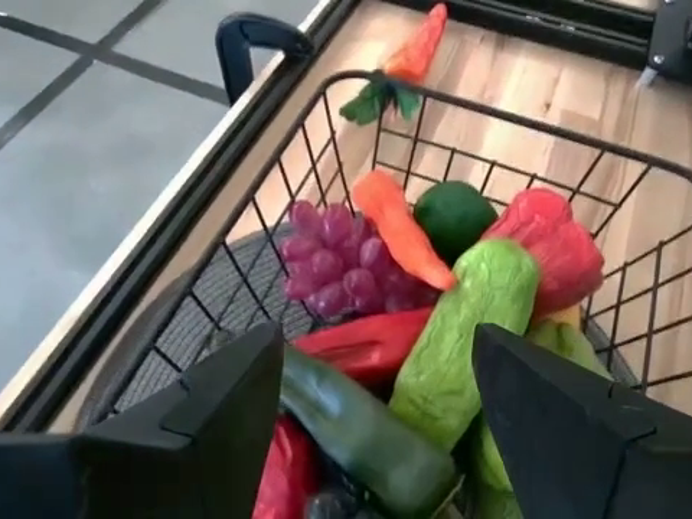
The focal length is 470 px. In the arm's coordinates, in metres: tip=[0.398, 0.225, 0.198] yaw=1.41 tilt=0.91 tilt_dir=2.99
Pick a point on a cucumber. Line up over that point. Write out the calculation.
Cucumber: at (459, 346)
Spot straight below the gripper: (374, 435)
Gap right in the image: about 0.039 m
Gap up in the image: about 0.038 m
Image right, in the arm's axes = (cos(yaw), sin(yaw)) = (cos(1.41), sin(1.41)) = (0.160, 0.987)
Image up, in the arm's axes = (-sin(yaw), cos(yaw)) = (-0.987, 0.160)
Move = gap right * image right + gap up * image up = 0.039 * (0.160, 0.987) + 0.038 * (-0.987, 0.160) = (-0.031, 0.045) m
New position = tip + move = (0.398, 0.225) + (-0.031, 0.045) = (0.367, 0.270) m
Distance to move = sqrt((-0.031)^2 + 0.045^2) = 0.055 m
Lined up to begin with (within 0.02 m)? 0.055 >= 0.02, so no
